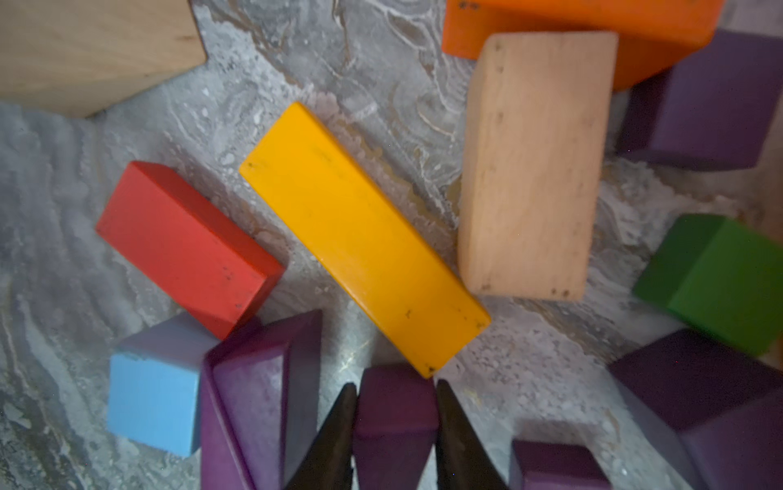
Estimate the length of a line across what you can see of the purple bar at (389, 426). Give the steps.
True size ~ 2.3 cm
Edges: (355, 426), (438, 426)
Size in the image = 438 - 355 = 83 px
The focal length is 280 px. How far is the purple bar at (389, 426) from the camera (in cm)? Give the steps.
Distance = focal length * true size / size in the image = 280 * 2.3 / 83 = 7.8 cm
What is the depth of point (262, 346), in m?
0.086
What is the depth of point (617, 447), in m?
0.103
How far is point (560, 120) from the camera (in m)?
0.065
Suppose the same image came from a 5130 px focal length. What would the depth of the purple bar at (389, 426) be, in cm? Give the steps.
Distance = focal length * true size / size in the image = 5130 * 2.3 / 83 = 142.2 cm
